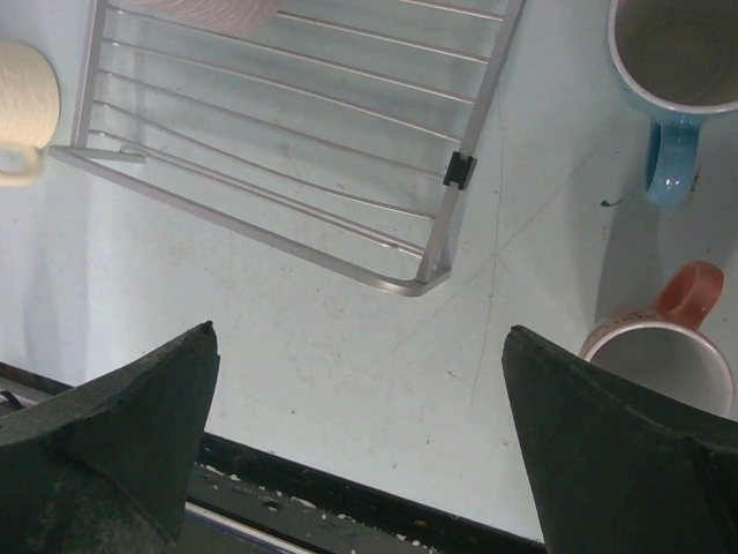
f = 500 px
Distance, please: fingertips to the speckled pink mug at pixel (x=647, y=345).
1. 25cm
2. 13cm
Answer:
1.
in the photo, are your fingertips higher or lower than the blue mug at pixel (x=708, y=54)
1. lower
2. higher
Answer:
1.
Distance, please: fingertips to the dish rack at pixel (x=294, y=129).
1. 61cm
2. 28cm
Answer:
2.
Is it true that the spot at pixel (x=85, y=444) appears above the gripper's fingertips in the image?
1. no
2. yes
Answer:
1.
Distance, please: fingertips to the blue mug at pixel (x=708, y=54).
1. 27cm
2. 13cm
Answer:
1.
